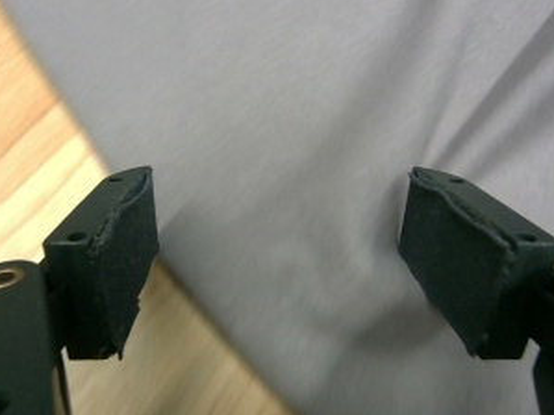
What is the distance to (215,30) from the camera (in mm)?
165

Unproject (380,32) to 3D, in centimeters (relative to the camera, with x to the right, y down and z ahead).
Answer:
(4.2, -7.2, 16.8)

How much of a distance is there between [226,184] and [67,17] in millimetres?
99

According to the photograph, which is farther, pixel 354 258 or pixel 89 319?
pixel 354 258

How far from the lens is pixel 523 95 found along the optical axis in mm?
164

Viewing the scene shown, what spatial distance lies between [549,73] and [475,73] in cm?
3.0

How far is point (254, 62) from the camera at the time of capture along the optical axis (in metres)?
0.161

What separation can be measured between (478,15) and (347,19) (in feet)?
0.187

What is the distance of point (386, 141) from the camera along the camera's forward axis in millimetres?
154

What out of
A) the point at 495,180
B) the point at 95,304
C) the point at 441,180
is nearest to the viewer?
the point at 95,304

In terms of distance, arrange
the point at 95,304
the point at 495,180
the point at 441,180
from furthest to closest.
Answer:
the point at 495,180, the point at 441,180, the point at 95,304

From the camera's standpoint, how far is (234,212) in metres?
0.141

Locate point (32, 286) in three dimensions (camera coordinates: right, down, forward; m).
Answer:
(-0.041, 0.013, 0.065)

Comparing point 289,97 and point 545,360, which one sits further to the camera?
point 289,97

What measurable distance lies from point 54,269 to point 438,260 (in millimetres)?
84

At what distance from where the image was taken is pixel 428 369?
0.425 feet

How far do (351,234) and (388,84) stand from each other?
65 mm

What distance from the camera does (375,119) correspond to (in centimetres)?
15.6

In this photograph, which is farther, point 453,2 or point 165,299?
point 453,2

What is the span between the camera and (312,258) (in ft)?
0.448

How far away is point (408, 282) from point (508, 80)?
100 millimetres

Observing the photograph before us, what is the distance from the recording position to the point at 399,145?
6.06 inches

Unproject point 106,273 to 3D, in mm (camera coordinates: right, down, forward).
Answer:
(-33, 13, 76)
